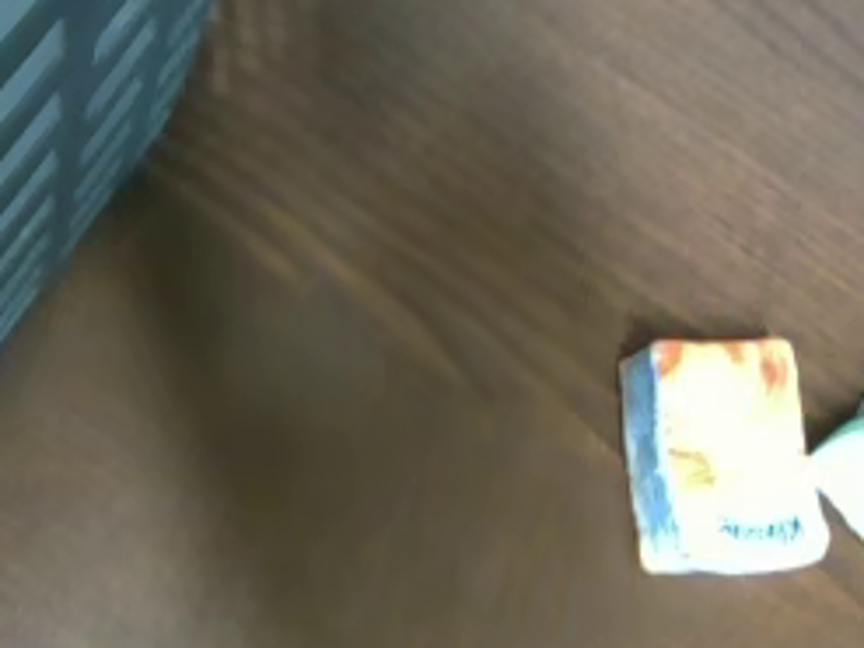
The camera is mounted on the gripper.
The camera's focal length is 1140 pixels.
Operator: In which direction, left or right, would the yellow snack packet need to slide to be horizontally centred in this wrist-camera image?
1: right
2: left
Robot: 2
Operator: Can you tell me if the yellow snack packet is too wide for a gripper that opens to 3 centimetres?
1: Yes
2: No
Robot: 1
